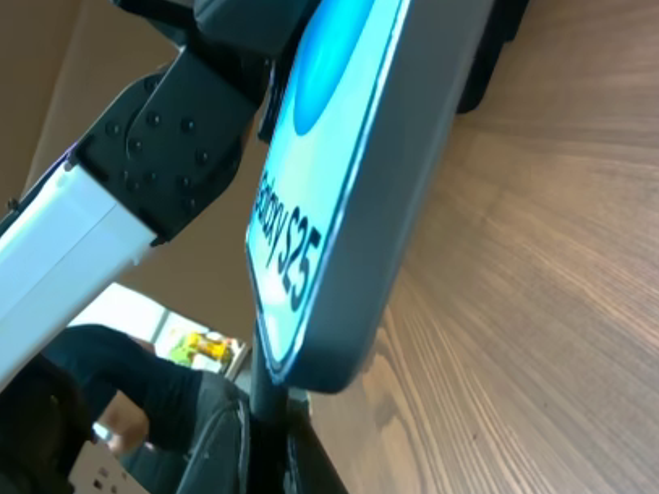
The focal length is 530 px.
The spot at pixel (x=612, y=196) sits 474 mm from the camera.
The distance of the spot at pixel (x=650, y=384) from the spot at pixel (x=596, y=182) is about 203 mm.
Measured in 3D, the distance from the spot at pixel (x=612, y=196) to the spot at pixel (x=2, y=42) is 888 mm.
